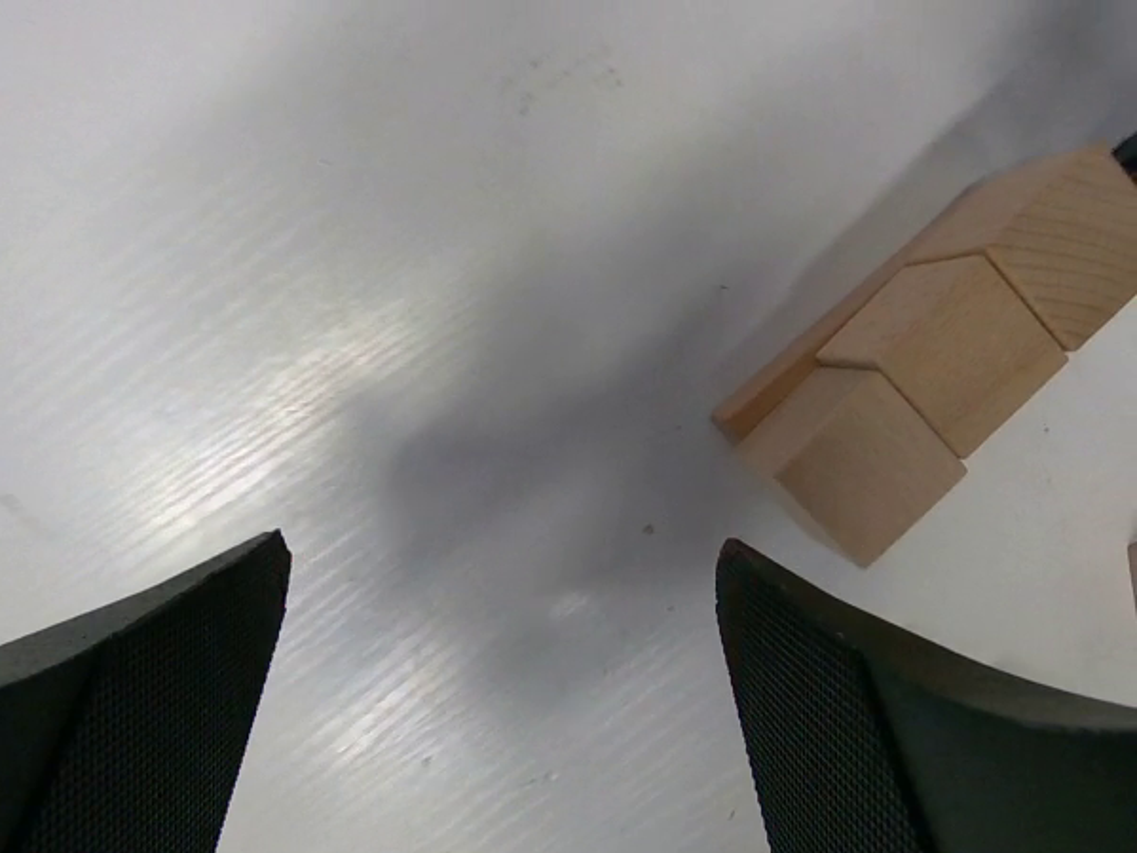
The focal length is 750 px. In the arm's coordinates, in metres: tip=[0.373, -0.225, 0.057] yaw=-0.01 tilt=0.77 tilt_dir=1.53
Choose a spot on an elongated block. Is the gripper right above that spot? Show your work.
Elongated block: pixel (857, 460)
Spot straight below the gripper: (500, 510)
Offset right in the picture ~ 0.073 m
Offset up in the picture ~ 0.018 m
Picture right, in the arm's axes = (cos(yaw), sin(yaw)) = (cos(-0.01), sin(-0.01)) = (1.000, -0.010)
Picture up, in the arm's axes = (-sin(yaw), cos(yaw)) = (0.010, 1.000)
Move = offset right * picture right + offset up * picture up = 0.073 * (1.000, -0.010) + 0.018 * (0.010, 1.000) = (0.073, 0.017) m
New position = tip + move = (0.373, -0.225) + (0.073, 0.017) = (0.446, -0.208) m
Distance to move = sqrt(0.073**2 + 0.017**2) = 0.075 m
Lined up (within 0.02 m)? 0.075 >= 0.02, so no
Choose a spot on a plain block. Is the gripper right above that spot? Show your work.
Plain block: pixel (950, 331)
Spot straight below the gripper: (500, 510)
Offset right in the picture ~ 0.090 m
Offset up in the picture ~ 0.044 m
Picture right, in the arm's axes = (cos(yaw), sin(yaw)) = (cos(-0.01), sin(-0.01)) = (1.000, -0.010)
Picture up, in the arm's axes = (-sin(yaw), cos(yaw)) = (0.010, 1.000)
Move = offset right * picture right + offset up * picture up = 0.090 * (1.000, -0.010) + 0.044 * (0.010, 1.000) = (0.090, 0.043) m
New position = tip + move = (0.373, -0.225) + (0.090, 0.043) = (0.463, -0.182) m
Distance to move = sqrt(0.090**2 + 0.043**2) = 0.100 m
Lined up (within 0.02 m)? 0.100 >= 0.02, so no
